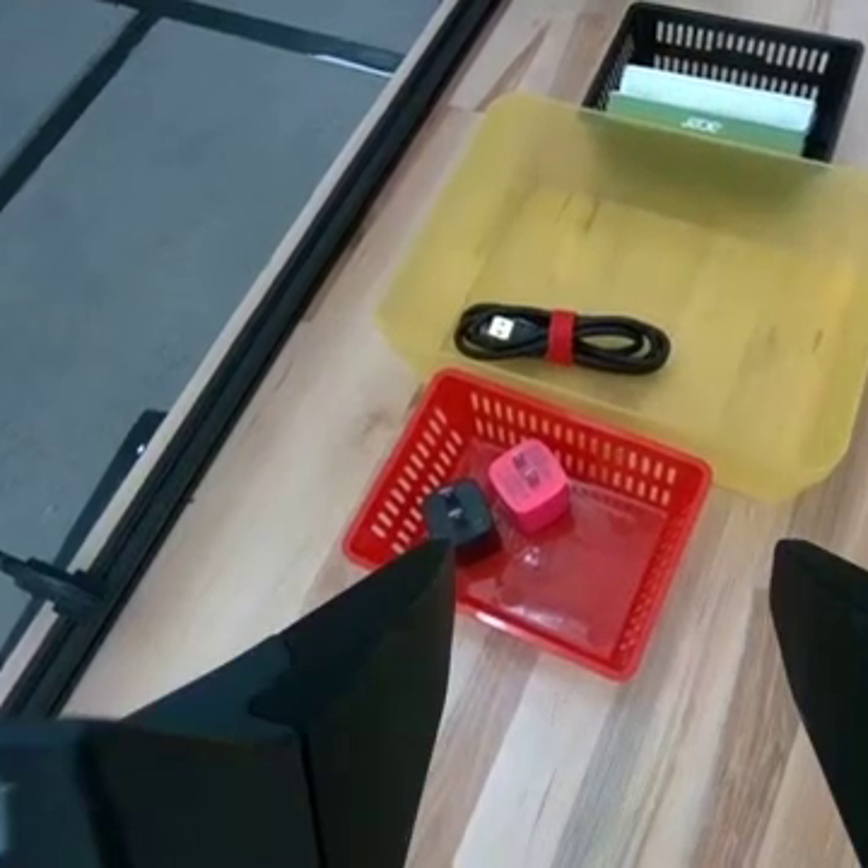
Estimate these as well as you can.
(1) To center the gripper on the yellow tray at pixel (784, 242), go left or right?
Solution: right
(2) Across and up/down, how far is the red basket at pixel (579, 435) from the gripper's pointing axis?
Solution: right by 0.5 centimetres, then down by 7.9 centimetres
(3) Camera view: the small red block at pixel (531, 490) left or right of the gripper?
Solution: left
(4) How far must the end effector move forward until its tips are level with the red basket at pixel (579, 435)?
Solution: 28.5 centimetres
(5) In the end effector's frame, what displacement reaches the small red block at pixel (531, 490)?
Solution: left by 2.0 centimetres, then down by 10.4 centimetres, then forward by 27.0 centimetres
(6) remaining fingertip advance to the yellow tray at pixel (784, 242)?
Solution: 41.4 centimetres
